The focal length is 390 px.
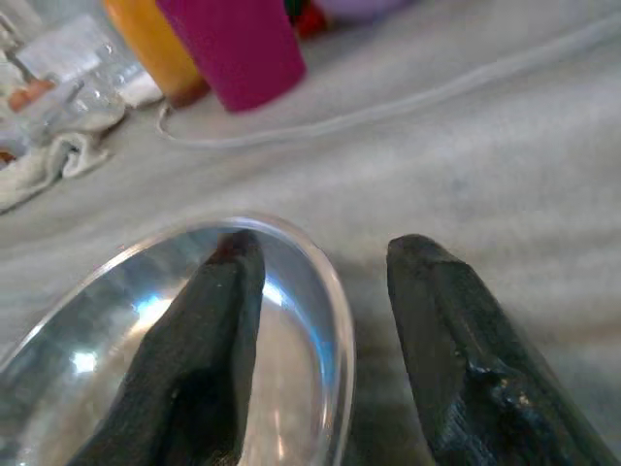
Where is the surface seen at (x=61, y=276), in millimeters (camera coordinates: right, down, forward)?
(-149, 29, 233)

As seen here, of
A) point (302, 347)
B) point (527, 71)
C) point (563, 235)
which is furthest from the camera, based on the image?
point (527, 71)

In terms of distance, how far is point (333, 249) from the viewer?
0.483 feet

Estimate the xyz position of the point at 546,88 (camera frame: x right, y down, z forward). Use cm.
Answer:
(9.6, -5.7, 16.1)

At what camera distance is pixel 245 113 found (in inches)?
11.19

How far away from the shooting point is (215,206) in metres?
0.207

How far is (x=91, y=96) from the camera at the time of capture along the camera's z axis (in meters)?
0.490

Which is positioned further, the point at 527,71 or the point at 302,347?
the point at 527,71

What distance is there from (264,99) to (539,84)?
7.85 inches

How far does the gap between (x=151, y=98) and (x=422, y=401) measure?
445 millimetres

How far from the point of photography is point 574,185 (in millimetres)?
125

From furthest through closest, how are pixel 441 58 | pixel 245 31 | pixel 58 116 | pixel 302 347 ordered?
pixel 58 116 > pixel 245 31 > pixel 441 58 > pixel 302 347

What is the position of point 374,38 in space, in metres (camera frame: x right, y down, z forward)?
(0.043, -0.131, 0.273)

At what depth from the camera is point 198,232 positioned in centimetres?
18.0

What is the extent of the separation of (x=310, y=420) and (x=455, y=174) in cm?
10.1

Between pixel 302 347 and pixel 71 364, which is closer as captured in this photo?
pixel 302 347

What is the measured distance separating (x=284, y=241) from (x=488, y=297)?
0.087 meters

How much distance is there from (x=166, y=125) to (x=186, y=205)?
0.166 metres

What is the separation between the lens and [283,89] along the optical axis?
0.995 ft

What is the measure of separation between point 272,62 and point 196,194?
0.413ft

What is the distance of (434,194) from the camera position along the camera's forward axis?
0.488ft

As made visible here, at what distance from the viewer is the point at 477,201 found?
0.450ft

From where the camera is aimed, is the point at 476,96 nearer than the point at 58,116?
Yes
